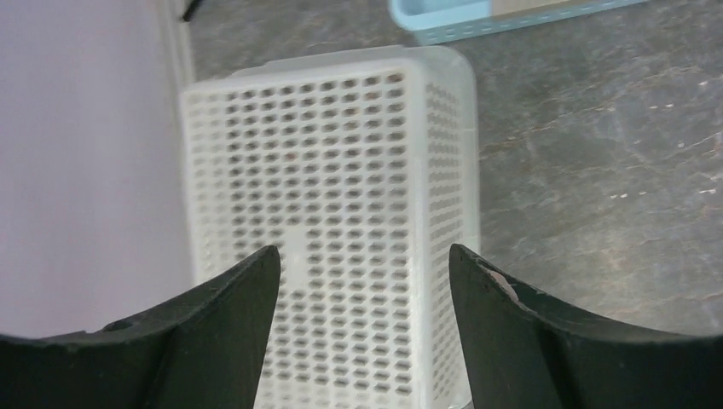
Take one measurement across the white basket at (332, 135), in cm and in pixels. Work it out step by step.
True size ≈ 24.7 cm
Edge pixels: (192, 234), (477, 226)
Apparent size = √((477 − 192)² + (234 − 226)²) = 285 px
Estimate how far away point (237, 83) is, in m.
0.274
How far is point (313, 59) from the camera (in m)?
0.363
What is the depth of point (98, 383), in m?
0.051
